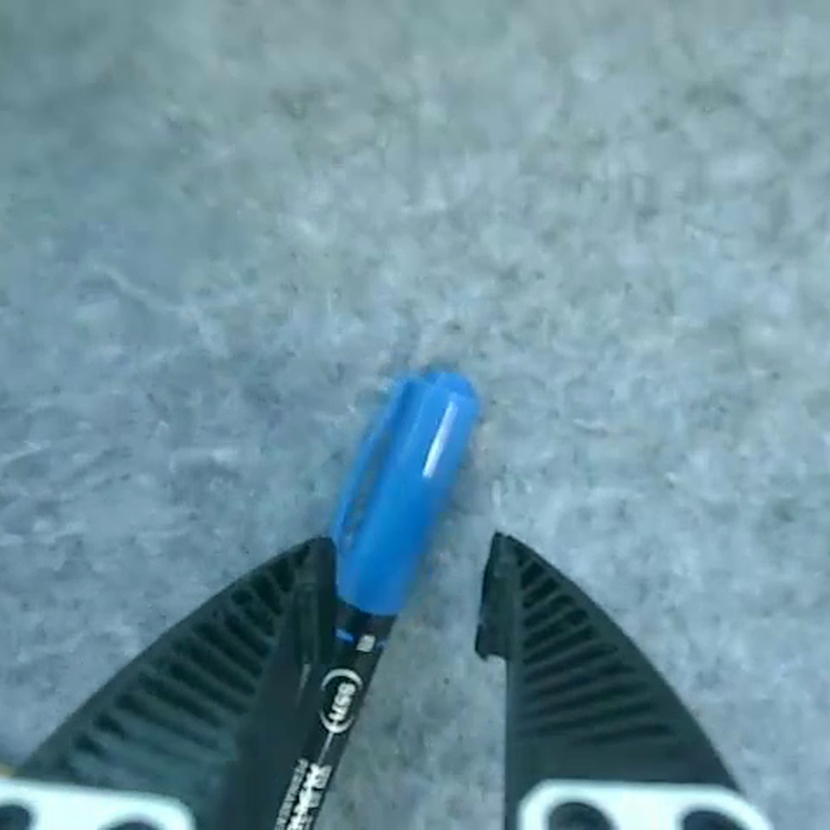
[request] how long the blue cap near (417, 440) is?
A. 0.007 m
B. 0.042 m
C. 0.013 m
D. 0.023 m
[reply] B
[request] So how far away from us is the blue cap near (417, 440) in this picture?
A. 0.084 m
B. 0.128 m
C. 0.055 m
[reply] B
